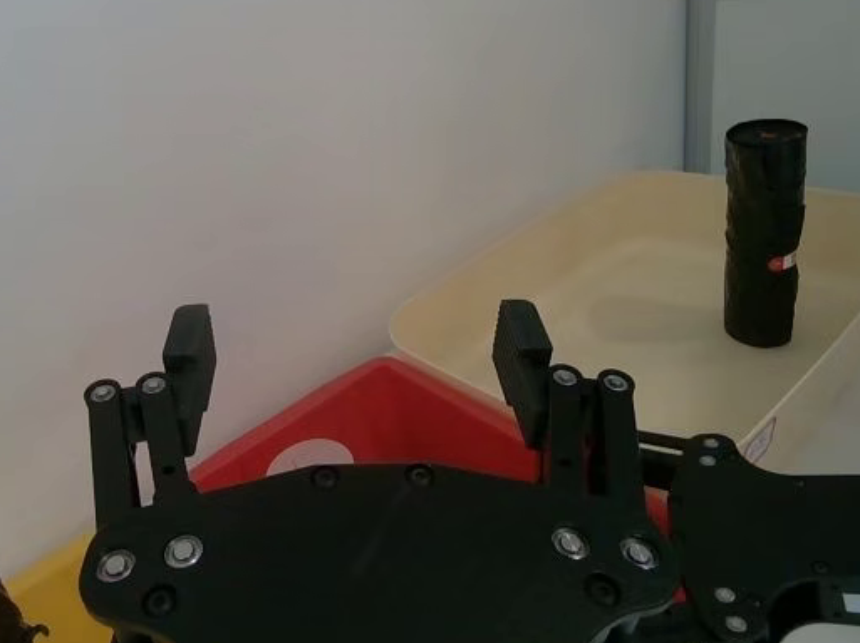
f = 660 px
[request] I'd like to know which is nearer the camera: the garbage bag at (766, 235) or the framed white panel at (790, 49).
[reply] the garbage bag
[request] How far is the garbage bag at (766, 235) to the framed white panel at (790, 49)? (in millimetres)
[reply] around 384 millimetres
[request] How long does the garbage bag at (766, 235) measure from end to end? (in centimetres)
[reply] around 16.3 centimetres
